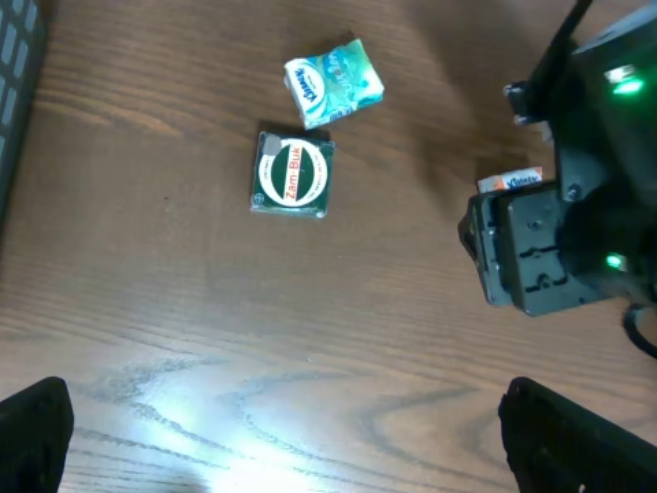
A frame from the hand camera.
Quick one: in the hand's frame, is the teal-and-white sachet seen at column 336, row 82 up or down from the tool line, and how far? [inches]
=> The gripper should go 1.3 in up.
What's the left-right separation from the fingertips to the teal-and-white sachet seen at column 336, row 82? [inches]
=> 1.7 in to the right or so.
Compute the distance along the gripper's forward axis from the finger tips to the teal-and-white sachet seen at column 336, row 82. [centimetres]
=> Approx. 30.9 cm.
